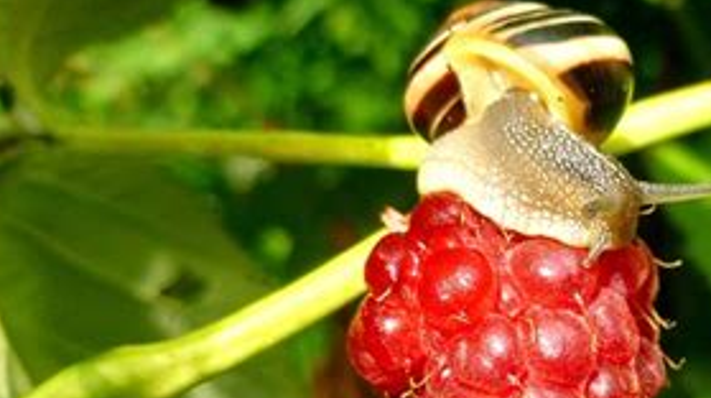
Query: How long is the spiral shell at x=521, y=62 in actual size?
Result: Approx. 16 millimetres.
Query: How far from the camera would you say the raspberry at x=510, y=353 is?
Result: Approx. 201 millimetres.
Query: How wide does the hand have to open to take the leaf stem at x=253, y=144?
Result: Approx. 2 millimetres.
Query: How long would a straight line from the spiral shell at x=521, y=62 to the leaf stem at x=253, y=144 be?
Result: Approx. 27 millimetres.
